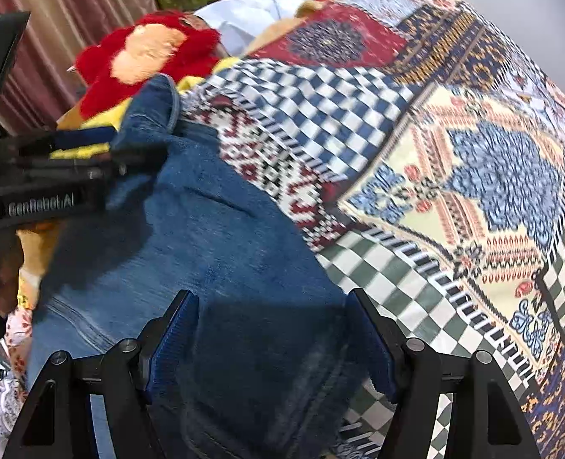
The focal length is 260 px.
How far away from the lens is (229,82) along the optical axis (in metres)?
0.237

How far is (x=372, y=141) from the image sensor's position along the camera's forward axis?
206 millimetres

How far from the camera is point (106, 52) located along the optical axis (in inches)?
12.26

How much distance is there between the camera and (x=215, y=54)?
39.1cm

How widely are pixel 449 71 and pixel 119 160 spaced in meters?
0.391

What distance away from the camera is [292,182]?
8.04 inches

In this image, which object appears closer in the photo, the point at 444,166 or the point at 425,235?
the point at 425,235

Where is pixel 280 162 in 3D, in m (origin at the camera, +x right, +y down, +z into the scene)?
(-0.002, -0.056, 0.212)

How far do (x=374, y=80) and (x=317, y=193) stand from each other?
0.144 m

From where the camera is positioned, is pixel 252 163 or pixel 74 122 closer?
pixel 252 163

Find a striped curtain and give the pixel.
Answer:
(70, 11)

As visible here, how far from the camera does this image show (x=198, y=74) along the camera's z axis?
36.2cm

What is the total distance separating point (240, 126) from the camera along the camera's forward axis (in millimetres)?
221

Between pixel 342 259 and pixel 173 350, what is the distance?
11.3cm

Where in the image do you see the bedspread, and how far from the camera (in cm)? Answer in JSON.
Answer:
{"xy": [458, 193], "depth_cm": 16.1}

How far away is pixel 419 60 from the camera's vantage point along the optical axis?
0.270 metres

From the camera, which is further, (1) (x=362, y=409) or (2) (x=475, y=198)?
(2) (x=475, y=198)

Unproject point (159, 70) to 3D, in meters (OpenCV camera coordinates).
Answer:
(-0.199, -0.261, 0.331)

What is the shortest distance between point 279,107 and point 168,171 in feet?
0.417
